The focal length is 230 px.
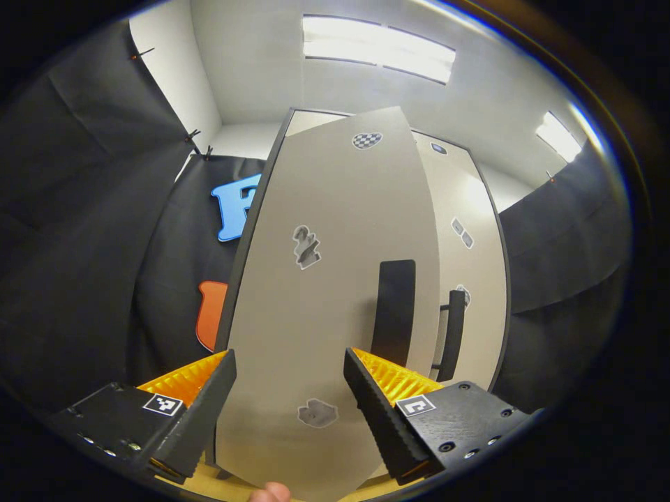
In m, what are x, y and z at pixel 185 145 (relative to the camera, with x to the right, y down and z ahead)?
(-0.663, -0.570, 0.752)

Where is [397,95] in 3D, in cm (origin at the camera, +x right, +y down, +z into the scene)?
(59.1, -144.4, 137.4)

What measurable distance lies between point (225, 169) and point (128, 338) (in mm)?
918

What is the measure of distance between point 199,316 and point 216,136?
1888mm

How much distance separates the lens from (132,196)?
0.496 metres

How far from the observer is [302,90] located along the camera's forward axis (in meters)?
1.375

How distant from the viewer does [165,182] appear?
2.148ft

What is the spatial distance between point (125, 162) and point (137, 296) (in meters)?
0.511

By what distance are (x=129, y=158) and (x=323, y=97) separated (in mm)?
1630

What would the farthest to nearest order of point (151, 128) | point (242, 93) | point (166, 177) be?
point (242, 93), point (166, 177), point (151, 128)

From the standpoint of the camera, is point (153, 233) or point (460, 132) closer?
point (153, 233)

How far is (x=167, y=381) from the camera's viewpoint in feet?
0.233

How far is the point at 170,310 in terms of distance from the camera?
548 millimetres

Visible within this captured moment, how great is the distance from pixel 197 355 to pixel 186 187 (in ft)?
2.476

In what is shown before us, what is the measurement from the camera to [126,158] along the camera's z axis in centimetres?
41.5

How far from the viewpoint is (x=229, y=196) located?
2.663 ft

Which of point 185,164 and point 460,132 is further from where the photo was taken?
point 460,132

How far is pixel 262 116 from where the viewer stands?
5.433ft

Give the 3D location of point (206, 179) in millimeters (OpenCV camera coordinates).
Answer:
(-563, -372, 831)

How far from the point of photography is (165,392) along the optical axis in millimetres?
61

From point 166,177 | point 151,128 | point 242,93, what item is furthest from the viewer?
point 242,93

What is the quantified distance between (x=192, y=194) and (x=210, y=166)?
227 mm

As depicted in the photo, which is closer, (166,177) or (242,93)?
(166,177)
